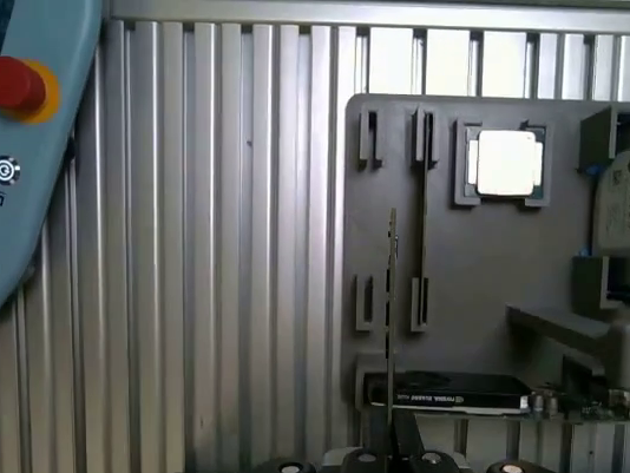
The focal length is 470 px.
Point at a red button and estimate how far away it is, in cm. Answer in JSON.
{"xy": [13, 87], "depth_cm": 25.9}
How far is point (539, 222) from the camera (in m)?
0.322
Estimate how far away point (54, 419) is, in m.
0.332
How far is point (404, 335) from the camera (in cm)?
32.5
